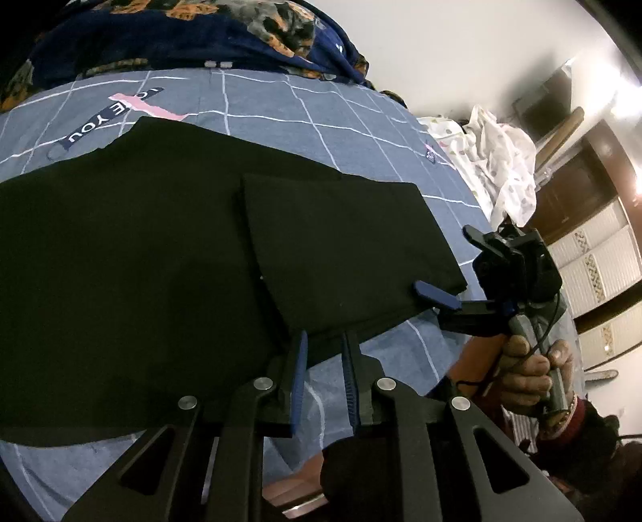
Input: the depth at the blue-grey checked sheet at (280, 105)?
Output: ~28.8 cm.
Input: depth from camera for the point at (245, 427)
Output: ~5.5 cm.
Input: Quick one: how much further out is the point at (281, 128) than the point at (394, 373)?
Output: ~7.4 cm.
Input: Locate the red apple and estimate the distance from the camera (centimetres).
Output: No red apple in view.
